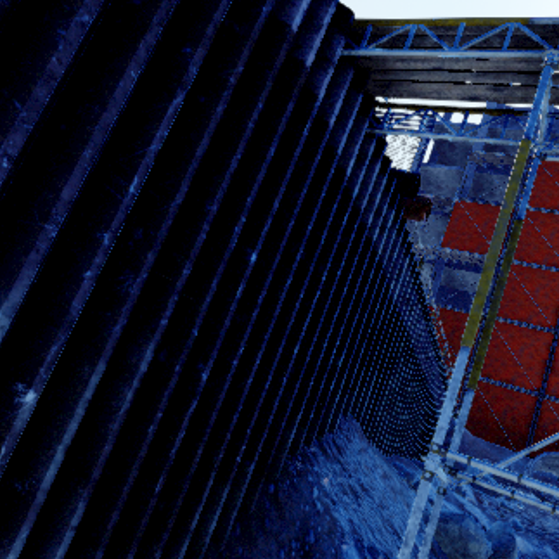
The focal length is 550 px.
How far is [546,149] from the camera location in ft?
22.4

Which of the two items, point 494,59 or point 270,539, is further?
point 270,539

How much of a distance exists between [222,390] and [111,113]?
3.19 meters

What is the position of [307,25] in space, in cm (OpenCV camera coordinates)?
(26, -268, 591)

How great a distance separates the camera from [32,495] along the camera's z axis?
365cm

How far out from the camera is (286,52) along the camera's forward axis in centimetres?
543

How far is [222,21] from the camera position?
15.2ft

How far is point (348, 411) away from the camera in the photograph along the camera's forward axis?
406 inches

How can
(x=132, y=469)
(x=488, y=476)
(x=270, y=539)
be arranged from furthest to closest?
(x=488, y=476)
(x=270, y=539)
(x=132, y=469)

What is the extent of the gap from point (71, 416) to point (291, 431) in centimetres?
455

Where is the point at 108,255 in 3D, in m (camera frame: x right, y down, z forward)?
(-1.24, -0.18, 3.87)

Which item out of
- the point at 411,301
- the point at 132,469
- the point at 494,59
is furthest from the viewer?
the point at 411,301

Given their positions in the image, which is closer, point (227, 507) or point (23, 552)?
point (23, 552)

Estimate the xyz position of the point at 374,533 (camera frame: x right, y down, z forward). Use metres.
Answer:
(1.39, 3.85, 8.52)

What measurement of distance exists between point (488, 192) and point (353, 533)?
41374mm

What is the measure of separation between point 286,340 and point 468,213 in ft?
115

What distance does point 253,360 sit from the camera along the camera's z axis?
6311 mm

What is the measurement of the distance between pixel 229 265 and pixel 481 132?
141ft

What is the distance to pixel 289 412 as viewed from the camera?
7922 mm

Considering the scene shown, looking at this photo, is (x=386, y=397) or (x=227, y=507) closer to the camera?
(x=227, y=507)

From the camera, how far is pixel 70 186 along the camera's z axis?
3367 mm

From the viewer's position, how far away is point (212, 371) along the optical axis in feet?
18.8

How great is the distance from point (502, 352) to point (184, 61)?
1363 inches
